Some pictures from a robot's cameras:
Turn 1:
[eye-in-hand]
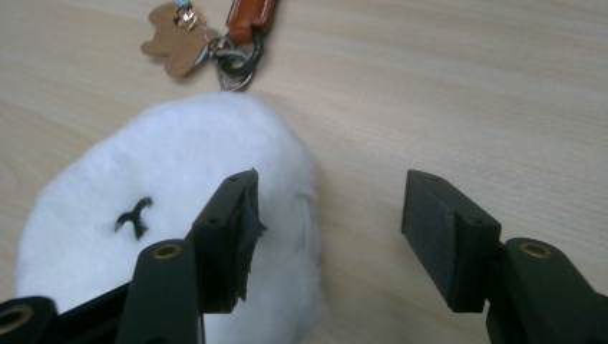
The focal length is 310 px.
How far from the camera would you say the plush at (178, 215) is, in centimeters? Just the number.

14.1

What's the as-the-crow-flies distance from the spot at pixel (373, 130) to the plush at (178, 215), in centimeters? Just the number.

9.6

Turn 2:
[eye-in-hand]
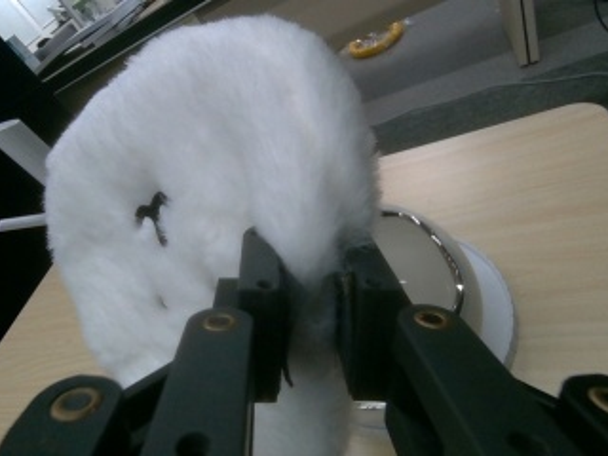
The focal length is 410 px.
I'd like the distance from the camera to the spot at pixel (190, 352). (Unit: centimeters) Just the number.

6.2

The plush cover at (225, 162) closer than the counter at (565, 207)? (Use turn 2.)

Yes

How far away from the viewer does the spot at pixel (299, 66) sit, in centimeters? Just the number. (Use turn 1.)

16.1

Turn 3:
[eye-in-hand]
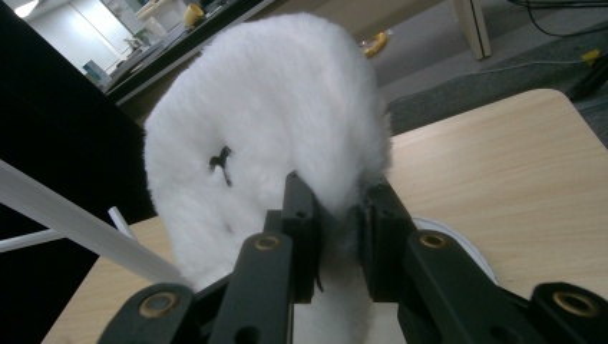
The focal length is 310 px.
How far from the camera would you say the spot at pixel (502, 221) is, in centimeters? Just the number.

24.4

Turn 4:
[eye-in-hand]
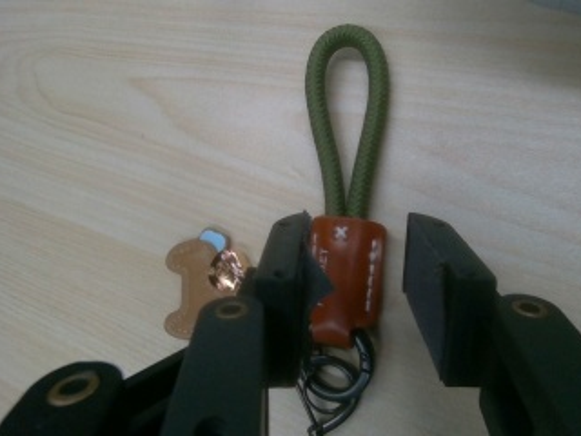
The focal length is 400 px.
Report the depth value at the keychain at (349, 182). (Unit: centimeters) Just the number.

13.7

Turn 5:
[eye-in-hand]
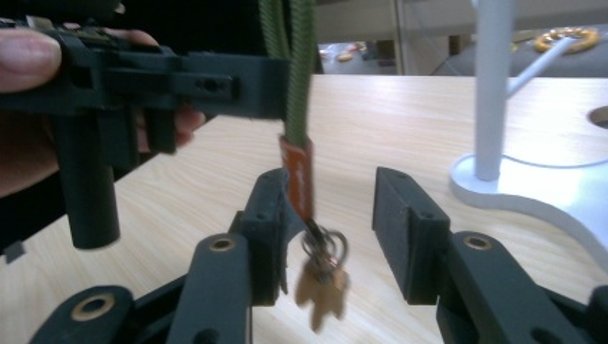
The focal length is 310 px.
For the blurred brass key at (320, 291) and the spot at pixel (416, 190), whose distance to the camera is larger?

blurred brass key at (320, 291)

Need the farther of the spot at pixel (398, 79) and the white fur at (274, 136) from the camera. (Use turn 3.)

spot at pixel (398, 79)

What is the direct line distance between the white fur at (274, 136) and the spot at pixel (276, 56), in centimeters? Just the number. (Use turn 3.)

2.8

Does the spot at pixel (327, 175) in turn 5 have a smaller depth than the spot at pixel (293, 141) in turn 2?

No

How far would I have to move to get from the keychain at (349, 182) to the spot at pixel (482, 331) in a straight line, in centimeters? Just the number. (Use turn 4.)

7.7

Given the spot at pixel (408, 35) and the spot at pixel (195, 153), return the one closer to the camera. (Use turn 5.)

spot at pixel (195, 153)

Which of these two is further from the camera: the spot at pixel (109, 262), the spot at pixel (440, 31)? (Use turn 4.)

spot at pixel (109, 262)

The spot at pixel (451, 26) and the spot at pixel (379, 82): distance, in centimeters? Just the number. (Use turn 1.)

4.0

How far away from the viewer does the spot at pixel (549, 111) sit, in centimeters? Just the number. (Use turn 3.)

28.3

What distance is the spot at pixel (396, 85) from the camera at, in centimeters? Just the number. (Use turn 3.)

163.0

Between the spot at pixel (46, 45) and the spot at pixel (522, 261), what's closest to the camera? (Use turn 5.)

spot at pixel (46, 45)

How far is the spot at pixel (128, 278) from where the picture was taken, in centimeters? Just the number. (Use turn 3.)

51.5

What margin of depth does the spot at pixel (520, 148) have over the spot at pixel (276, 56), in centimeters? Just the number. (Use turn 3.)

17.8

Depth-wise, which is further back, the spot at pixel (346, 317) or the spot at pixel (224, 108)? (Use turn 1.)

spot at pixel (224, 108)

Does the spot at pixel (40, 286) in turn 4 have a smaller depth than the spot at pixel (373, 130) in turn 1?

No

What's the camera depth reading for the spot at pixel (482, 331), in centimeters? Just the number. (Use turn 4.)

7.0

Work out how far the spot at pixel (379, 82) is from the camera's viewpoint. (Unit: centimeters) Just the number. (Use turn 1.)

14.5

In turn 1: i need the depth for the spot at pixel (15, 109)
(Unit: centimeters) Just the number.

23.1

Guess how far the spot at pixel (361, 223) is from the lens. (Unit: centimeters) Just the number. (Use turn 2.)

9.6

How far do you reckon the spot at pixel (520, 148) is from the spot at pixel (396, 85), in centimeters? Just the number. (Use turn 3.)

145.2

